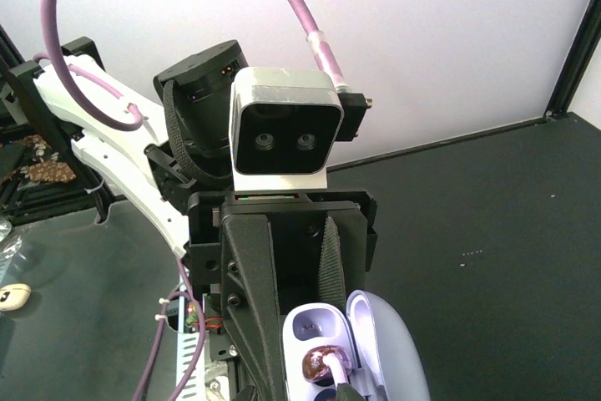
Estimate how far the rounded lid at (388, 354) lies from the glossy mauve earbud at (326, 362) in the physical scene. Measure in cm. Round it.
approximately 2 cm

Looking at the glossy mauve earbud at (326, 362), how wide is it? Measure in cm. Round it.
approximately 1 cm

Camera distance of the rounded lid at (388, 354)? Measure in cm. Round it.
approximately 13 cm

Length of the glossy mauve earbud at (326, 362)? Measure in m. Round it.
approximately 0.02 m

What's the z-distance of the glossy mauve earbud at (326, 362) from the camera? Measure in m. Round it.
approximately 0.13 m

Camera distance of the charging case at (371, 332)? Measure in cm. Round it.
approximately 13 cm

